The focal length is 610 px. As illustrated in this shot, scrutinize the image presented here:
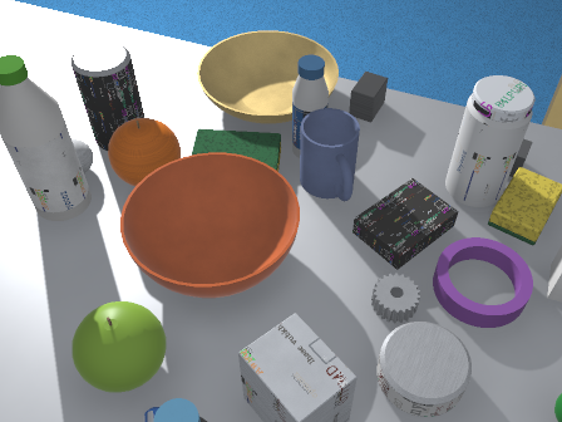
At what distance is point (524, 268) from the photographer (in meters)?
0.633

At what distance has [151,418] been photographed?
534 mm

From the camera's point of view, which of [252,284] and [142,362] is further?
[252,284]

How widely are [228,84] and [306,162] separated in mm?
224

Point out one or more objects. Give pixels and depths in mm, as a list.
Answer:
- bowl [210, 224]: 702 mm
- can [423, 368]: 546 mm
- box [296, 386]: 481 mm

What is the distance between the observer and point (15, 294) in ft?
2.127

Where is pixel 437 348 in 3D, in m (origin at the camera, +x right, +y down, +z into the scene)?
(0.145, 0.128, 0.559)

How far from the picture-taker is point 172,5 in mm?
2608

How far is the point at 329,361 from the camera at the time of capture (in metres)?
0.495

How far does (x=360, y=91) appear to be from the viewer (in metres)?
0.804

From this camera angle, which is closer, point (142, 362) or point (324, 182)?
point (142, 362)

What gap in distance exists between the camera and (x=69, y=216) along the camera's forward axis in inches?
28.09

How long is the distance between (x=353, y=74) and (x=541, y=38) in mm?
825

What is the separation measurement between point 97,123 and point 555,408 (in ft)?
1.929

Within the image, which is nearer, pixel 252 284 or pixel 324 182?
pixel 252 284

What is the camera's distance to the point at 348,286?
64.9cm

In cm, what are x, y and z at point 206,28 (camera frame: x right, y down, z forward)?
(-29.5, -72.6, 249.8)

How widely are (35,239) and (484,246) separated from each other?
1.621ft
